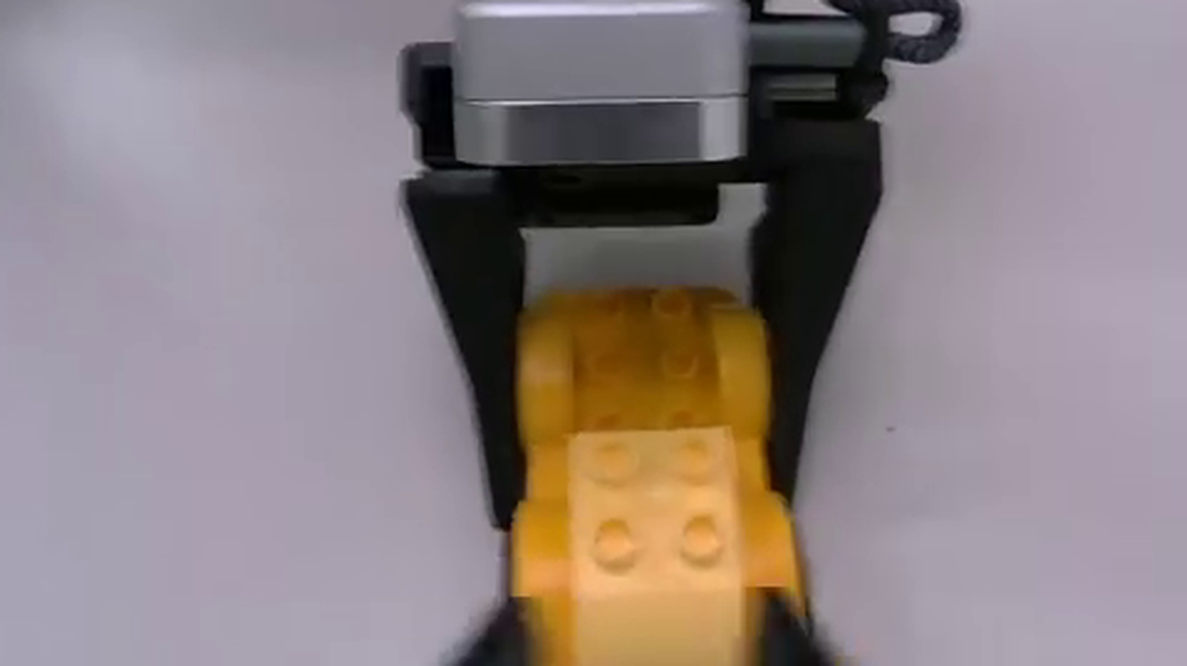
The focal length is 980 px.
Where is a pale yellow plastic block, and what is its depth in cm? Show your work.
Location: (655, 513)
Edges: (574, 572), (743, 567)
Span in pixels = sqrt((743 - 574)^2 + (572 - 567)^2) = 169 px
Actual span: about 3.1 cm
Distance from the camera = focal length * actual span / span in pixels = 980 * 3.1 / 169 = 18.0 cm
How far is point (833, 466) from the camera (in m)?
0.239
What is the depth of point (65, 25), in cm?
35.9
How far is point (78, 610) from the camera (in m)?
0.214
